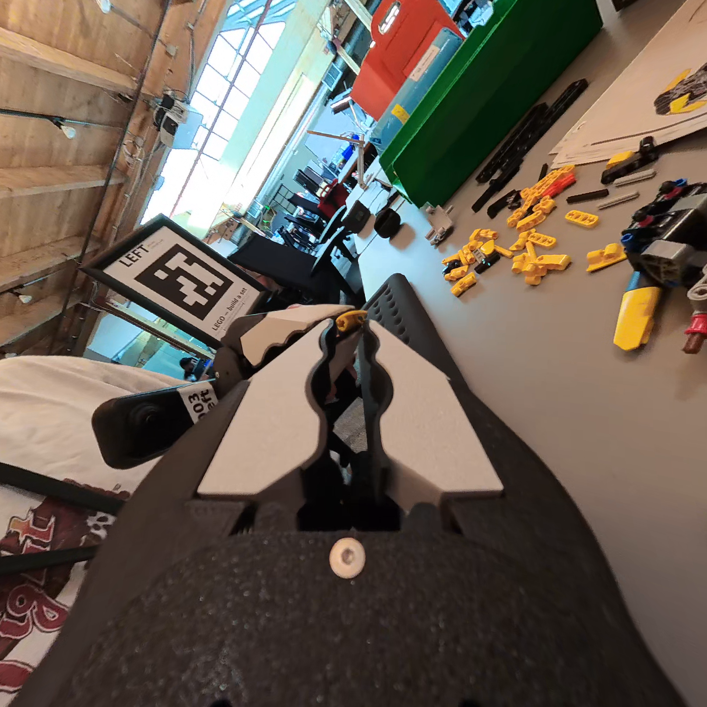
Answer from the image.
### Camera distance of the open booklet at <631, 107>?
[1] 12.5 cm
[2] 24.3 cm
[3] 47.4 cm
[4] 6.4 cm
2

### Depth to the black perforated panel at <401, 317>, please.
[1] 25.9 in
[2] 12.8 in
2

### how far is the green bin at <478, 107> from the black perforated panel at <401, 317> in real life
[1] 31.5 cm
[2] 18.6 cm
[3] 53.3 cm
1

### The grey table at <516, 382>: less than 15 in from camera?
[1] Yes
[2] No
1

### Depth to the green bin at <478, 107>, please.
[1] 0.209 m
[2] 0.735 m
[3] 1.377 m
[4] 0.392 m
4

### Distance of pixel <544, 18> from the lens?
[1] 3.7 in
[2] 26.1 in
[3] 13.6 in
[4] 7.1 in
3

